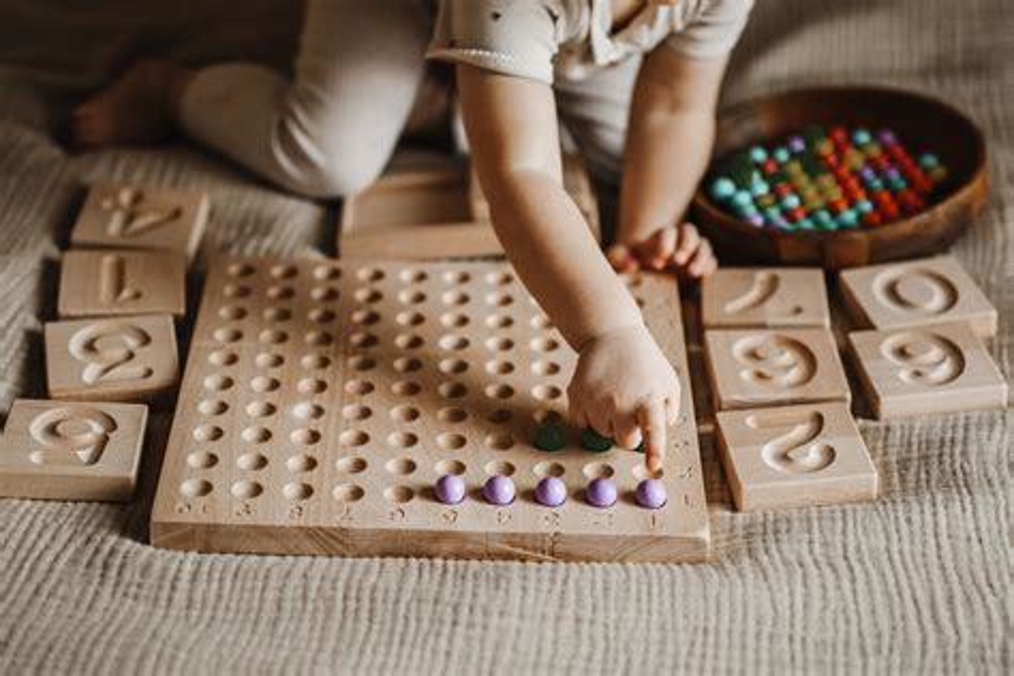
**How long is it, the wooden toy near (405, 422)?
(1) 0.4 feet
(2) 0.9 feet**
2

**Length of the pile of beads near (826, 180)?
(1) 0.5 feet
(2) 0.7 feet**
1

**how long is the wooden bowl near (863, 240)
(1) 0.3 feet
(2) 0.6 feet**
2

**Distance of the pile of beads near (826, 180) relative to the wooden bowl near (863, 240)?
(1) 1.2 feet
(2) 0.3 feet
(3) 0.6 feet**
2

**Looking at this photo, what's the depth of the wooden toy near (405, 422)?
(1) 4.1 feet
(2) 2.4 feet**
1

